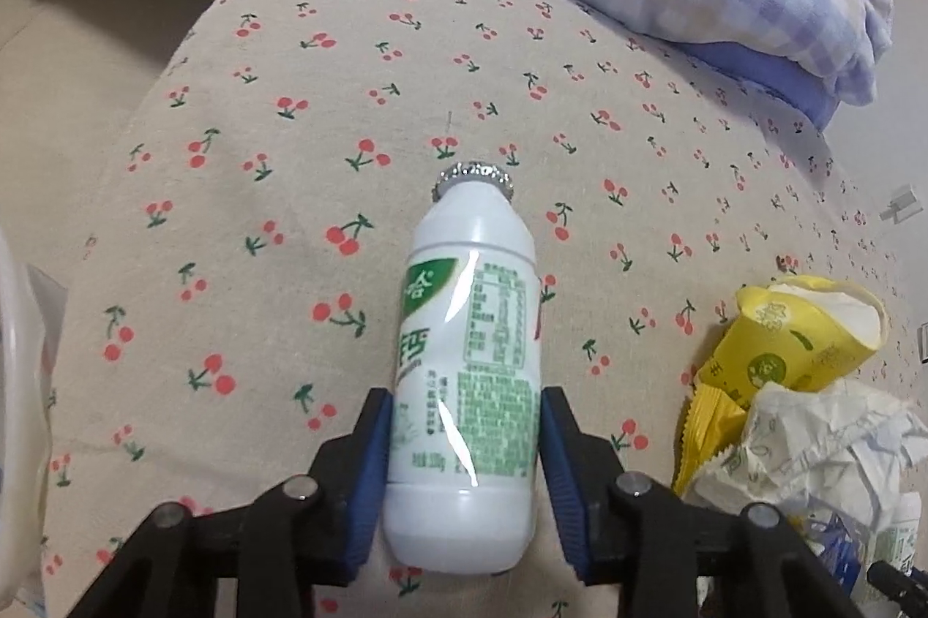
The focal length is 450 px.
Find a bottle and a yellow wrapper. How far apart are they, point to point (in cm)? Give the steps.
Bottle: pixel (459, 494), depth ≈ 9.4 cm
Yellow wrapper: pixel (781, 338), depth ≈ 14.1 cm
Gap across the image ≈ 12.5 cm
Depth gap = 14.1 − 9.4 = 4.7 cm
Distance = √(gap across the image² + depth gap²) = √(12.5² + 4.7²) = 13.4 cm
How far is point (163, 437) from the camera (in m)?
0.11
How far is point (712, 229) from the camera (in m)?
0.22
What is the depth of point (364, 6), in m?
0.20
